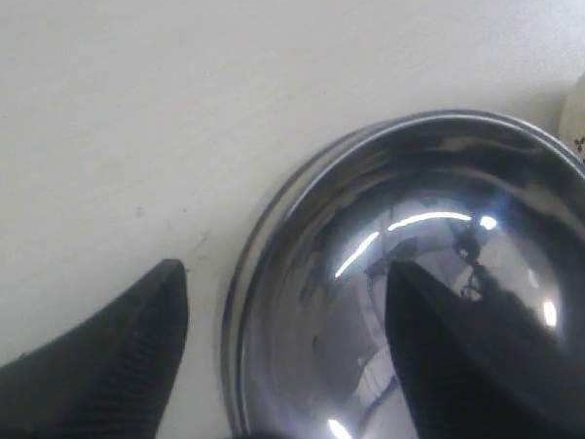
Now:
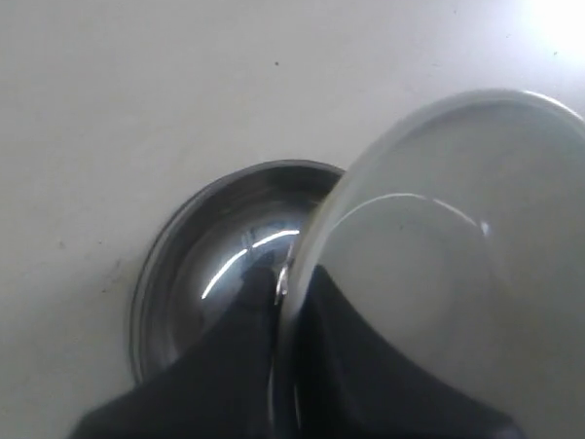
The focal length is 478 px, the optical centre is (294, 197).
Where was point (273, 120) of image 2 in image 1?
[401, 62]
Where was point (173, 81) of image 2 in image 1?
[279, 7]
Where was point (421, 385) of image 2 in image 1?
on the gripper
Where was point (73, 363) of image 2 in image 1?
hidden
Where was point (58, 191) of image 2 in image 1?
[137, 143]
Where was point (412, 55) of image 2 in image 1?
out of view
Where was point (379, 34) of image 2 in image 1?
out of view
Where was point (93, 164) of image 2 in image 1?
[180, 111]
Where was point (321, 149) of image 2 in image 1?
[462, 103]
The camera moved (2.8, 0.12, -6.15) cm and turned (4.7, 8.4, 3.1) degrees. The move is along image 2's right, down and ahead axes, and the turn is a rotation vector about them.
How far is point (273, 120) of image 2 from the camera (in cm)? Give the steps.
Match in image 1: (401, 62)
Lens distortion: small
Corrected for the turn = (401, 62) rotated by (-4.7, -8.4, -3.1) degrees = (322, 102)
Disparity in x = 322 - 273 = 49 px
Pixels from centre = 322 - 294 = 28 px
Depth = (focal length * move right - pixels from centre * move ahead) / disparity = (478 * 2.8 - 28 * (-6.15)) / 49 = (1338.4 - (-172.2)) / 49 = 1510.6 / 49 = 30.8 cm
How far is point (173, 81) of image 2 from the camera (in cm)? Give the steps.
Match in image 1: (279, 7)
Lens distortion: small
Corrected for the turn = (279, 7) rotated by (-4.7, -8.4, -3.1) degrees = (200, 51)
Disparity in y = 51 - 81 = -30 px
Pixels from centre = 51 - 197 = -146 px
Depth = (focal length * move down - pixels from centre * move ahead) / disparity = (478 * 0.12 - (-146) * (-6.15)) / (-30) = (57.36 - 897.9) / (-30) = -840.54 / (-30) = 28.0 cm
